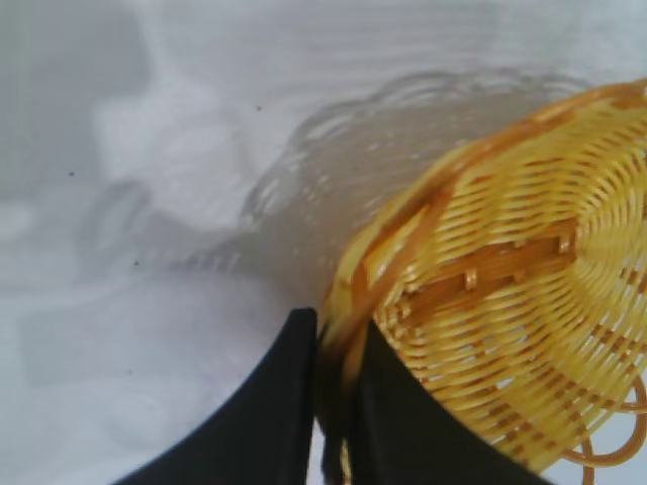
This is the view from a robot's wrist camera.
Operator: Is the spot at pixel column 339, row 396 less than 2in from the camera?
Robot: No
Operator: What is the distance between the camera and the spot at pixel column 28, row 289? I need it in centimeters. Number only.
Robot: 13.3
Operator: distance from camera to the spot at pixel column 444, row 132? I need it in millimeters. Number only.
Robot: 172
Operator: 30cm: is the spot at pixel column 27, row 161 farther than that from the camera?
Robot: No
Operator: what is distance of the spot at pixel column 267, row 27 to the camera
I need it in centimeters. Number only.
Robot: 14.5
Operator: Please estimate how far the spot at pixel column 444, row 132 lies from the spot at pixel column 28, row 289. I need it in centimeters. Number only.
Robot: 12.9
